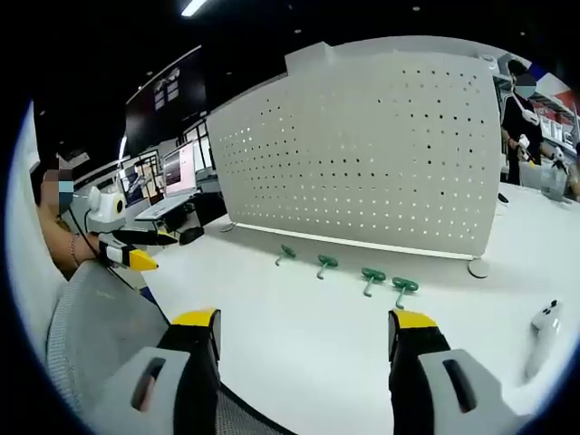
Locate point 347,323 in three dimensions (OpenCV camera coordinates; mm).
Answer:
(63, 137, 227)

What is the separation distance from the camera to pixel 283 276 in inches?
13.66

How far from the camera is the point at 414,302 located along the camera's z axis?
0.753 feet

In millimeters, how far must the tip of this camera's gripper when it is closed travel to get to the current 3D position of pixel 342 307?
154

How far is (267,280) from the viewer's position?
0.34m

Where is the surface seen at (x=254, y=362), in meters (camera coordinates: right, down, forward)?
(-0.059, 0.175, 0.188)

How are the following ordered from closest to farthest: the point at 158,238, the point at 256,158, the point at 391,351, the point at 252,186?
the point at 391,351 < the point at 158,238 < the point at 256,158 < the point at 252,186

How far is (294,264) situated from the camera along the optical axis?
379 millimetres

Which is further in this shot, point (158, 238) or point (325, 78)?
point (158, 238)

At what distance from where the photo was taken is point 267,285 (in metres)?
0.33

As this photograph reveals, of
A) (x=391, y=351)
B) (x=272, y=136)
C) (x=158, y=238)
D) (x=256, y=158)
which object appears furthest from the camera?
(x=256, y=158)

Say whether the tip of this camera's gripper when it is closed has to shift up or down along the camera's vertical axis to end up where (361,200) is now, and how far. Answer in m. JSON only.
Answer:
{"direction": "up", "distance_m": 0.097}

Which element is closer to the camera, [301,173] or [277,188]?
[301,173]

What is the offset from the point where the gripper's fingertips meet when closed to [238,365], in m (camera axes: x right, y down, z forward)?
(-0.090, 0.126, 0.055)

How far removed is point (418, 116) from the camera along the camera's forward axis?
229mm

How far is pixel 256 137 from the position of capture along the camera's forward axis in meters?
0.42

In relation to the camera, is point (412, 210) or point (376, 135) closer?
point (376, 135)

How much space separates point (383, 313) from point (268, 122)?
427mm

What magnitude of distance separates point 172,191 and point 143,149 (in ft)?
0.96

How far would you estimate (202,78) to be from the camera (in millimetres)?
518

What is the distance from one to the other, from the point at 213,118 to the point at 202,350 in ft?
1.95

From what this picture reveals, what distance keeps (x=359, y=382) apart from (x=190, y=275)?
405 mm

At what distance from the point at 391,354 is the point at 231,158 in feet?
1.80

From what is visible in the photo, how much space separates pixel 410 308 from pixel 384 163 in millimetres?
238

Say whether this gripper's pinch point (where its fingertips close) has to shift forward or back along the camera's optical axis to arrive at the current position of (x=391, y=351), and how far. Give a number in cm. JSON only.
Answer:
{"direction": "back", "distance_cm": 5.0}

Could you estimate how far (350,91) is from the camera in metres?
0.27

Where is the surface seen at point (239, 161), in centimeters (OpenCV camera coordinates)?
(-16.7, -16.5, 48.6)
